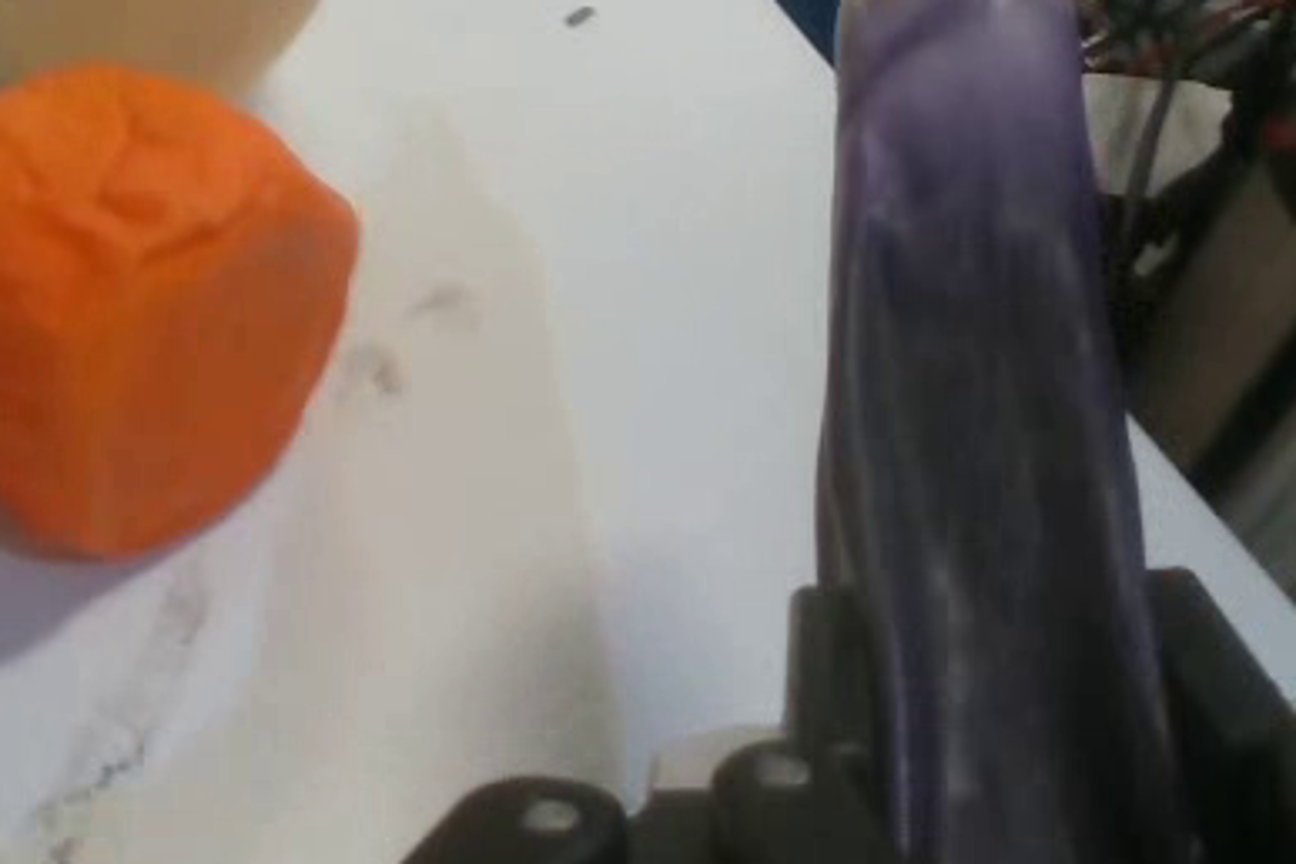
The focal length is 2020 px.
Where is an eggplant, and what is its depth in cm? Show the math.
Location: (979, 504)
Endpoints: (823, 453), (1120, 401)
Size in pixels = sqrt((1120 - 823)**2 + (453 - 401)**2) = 302 px
Physical size ~ 2.6 cm
Distance from the camera = focal length * physical size / size in pixels = 2020 * 2.6 / 302 = 17.4 cm
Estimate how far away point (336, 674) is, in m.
0.29
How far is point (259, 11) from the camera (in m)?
0.32
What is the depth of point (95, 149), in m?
0.27
